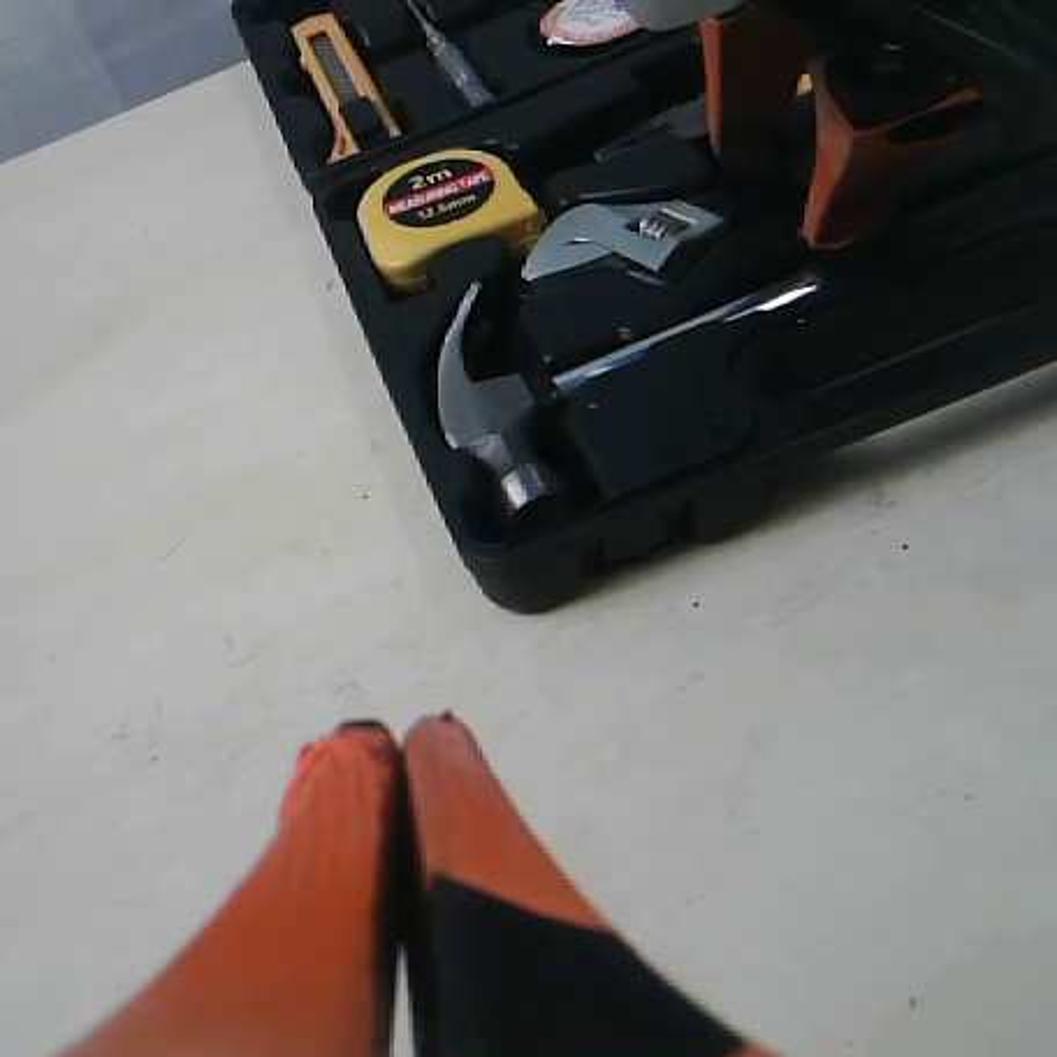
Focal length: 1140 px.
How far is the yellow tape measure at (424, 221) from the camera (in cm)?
39.7
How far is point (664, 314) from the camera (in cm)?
33.1
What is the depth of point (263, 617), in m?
0.34
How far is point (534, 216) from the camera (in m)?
0.38
